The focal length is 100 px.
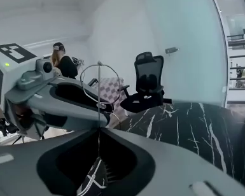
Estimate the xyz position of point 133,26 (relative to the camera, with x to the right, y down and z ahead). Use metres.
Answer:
(0.275, -1.378, 1.586)

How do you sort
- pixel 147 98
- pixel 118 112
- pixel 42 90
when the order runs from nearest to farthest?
1. pixel 42 90
2. pixel 147 98
3. pixel 118 112

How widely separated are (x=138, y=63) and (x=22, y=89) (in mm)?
1717

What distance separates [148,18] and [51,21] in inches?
98.44

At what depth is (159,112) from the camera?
2.114 ft

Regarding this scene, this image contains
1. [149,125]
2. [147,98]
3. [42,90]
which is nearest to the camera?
[42,90]

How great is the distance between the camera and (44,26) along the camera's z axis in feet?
4.97

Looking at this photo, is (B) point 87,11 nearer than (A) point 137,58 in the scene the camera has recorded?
No

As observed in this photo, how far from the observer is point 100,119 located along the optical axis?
0.366 ft

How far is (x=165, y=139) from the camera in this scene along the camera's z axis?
0.45 meters

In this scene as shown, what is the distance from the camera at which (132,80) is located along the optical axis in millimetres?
2244

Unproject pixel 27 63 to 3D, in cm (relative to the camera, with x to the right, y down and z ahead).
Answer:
(-12.5, -4.2, 8.3)

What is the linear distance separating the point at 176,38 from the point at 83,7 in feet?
9.40

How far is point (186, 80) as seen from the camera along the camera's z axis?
60.20 inches

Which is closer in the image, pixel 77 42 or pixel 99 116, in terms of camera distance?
pixel 99 116

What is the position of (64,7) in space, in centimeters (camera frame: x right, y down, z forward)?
(-164.2, -274.9, 174.8)

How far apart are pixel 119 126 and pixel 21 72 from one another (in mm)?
591

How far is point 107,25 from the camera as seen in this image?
6.256 ft

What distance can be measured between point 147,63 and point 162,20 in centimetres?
77.5

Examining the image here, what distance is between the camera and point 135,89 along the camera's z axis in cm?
228.1

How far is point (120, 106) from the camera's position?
5.919ft

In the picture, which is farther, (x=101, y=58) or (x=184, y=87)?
(x=101, y=58)

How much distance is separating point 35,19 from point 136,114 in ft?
10.40
